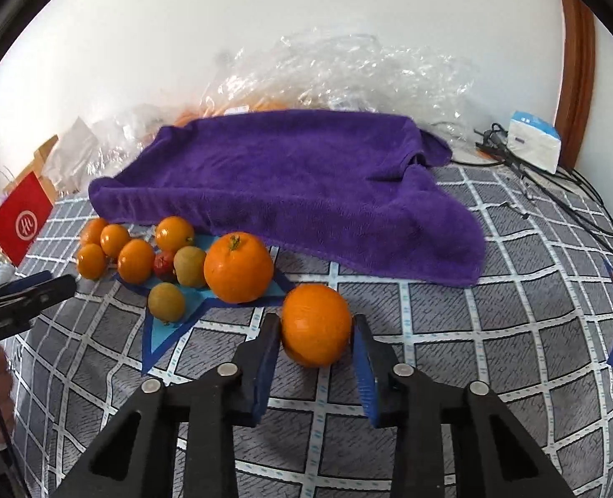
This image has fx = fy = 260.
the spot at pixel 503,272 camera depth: 138 millimeters
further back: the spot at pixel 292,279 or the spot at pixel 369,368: the spot at pixel 292,279
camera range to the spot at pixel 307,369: 118 millimeters
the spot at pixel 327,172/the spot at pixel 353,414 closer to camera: the spot at pixel 353,414
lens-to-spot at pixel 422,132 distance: 262 millimeters
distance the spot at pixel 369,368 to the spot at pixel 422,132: 282 millimeters
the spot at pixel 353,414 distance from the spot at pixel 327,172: 206 millimeters
